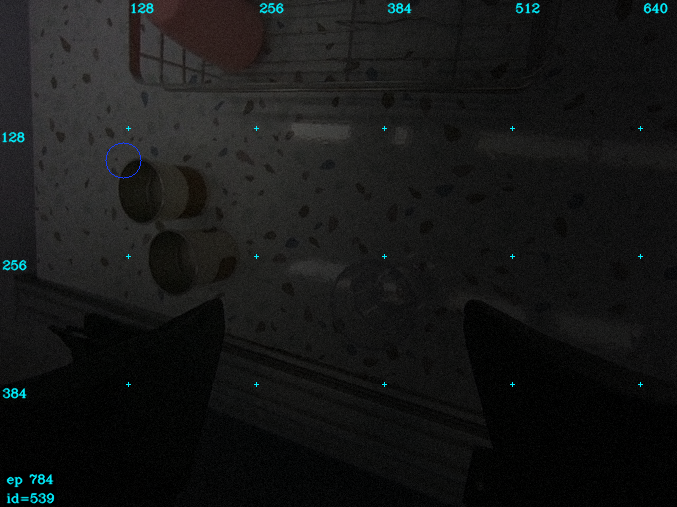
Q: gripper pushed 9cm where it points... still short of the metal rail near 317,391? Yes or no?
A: Yes
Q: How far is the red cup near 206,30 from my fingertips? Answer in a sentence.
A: The gap from the gripper tips to the red cup near 206,30 is around 37.1cm.
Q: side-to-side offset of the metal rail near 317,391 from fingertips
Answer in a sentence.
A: Laterally, the metal rail near 317,391 lies away from the gripper tips by 3.5cm left.
